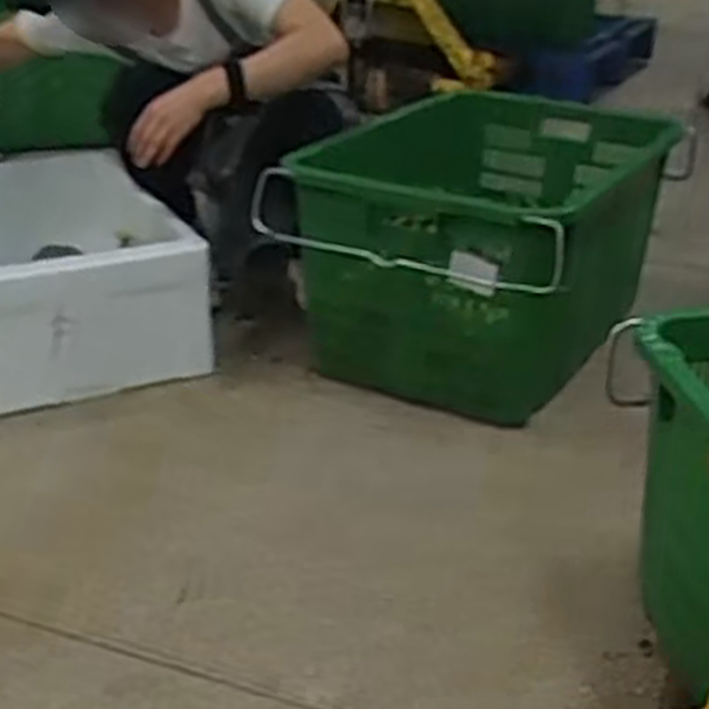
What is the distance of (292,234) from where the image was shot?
159.7 centimetres

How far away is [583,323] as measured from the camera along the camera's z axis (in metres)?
1.67

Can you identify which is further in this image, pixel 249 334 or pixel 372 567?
pixel 249 334

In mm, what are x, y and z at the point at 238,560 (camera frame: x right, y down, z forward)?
(-141, 252, 1330)

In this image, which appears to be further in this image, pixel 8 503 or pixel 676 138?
pixel 676 138

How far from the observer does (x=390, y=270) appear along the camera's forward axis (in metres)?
1.52

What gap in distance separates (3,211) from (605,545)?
1.16 meters

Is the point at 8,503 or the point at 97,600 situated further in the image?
the point at 8,503

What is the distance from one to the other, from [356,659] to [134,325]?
2.313ft

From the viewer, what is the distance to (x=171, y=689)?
1.15 meters

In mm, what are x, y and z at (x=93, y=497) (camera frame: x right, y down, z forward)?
(-349, 192, 1467)

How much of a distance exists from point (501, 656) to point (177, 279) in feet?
2.54

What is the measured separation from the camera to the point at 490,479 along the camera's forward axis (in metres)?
1.51

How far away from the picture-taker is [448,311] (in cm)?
156.8

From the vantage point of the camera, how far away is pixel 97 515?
142.8cm

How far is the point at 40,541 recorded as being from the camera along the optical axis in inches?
53.98

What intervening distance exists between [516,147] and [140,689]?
4.228ft

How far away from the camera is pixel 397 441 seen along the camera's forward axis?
62.68 inches

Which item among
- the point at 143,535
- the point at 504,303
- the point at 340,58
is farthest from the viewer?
the point at 340,58

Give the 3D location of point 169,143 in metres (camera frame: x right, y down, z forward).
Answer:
(-0.272, -0.311, 1.613)

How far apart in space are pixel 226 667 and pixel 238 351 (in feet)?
2.56

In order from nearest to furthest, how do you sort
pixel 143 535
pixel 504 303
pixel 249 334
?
1. pixel 143 535
2. pixel 504 303
3. pixel 249 334

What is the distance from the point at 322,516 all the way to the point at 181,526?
7.11 inches
